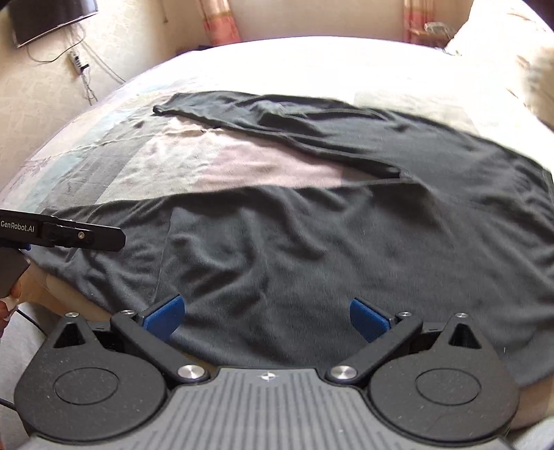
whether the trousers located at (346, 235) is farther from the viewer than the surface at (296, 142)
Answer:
No.
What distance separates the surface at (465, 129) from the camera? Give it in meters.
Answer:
~0.242 m.
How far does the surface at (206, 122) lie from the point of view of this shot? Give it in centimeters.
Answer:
~32.4 cm.
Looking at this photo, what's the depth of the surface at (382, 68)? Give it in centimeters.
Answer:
~36.4 cm.
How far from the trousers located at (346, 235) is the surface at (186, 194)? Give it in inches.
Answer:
~6.0 in.
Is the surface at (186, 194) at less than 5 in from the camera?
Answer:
No.
